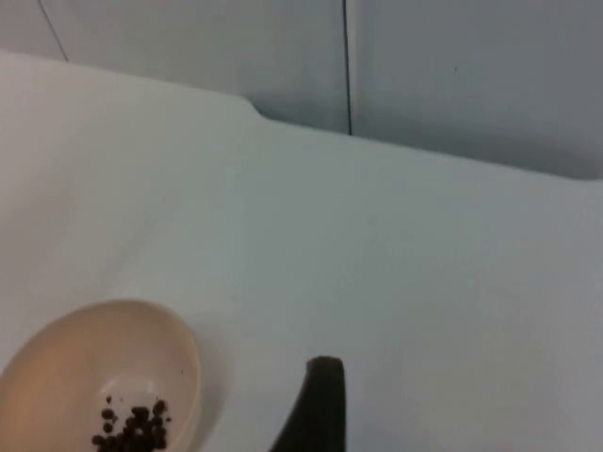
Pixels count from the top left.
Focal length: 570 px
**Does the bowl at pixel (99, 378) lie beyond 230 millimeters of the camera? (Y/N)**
Y.

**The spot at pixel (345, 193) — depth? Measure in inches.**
22.9 inches.

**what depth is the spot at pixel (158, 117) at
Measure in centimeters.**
69.6 centimeters.

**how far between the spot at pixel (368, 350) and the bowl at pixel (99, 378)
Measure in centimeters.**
21.5 centimeters.

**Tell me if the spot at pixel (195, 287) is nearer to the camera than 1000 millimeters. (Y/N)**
Y.

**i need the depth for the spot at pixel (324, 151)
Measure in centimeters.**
62.6 centimeters.

